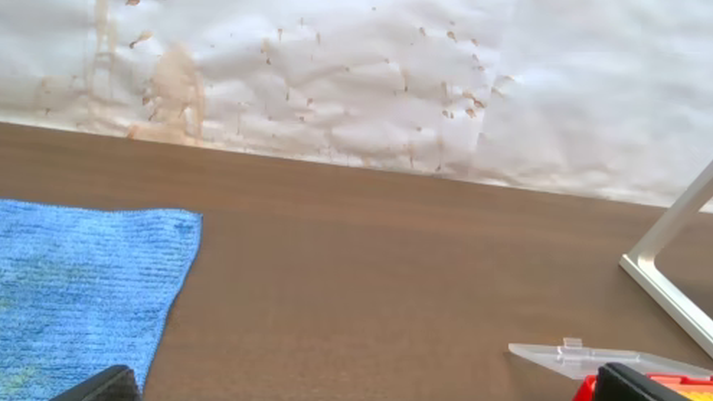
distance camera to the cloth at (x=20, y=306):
31.0cm
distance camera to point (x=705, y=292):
50.9cm
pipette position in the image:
pipette not visible
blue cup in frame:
no
